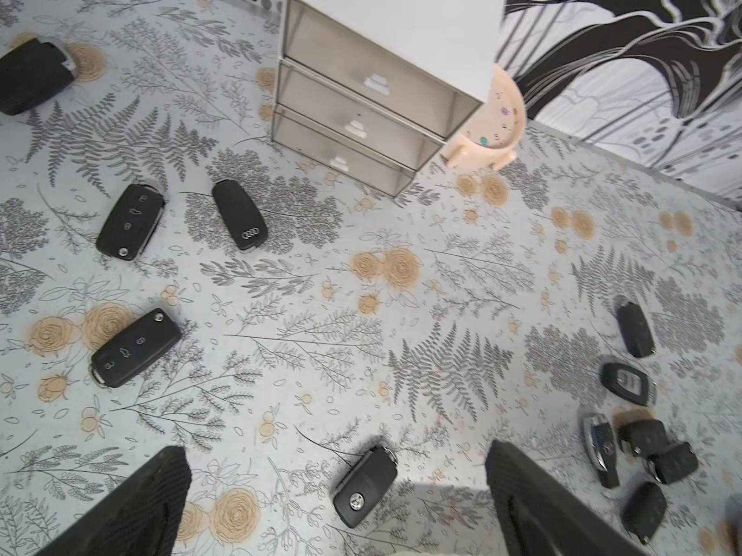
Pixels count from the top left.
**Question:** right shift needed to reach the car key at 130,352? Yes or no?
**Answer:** no

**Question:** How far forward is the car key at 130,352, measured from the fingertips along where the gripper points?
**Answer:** ~13.7 cm

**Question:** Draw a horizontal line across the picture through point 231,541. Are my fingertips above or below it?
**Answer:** above

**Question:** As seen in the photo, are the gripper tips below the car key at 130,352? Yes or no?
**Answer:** yes

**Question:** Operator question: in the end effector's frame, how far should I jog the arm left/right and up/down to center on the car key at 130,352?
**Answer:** left 16.1 cm, down 7.4 cm

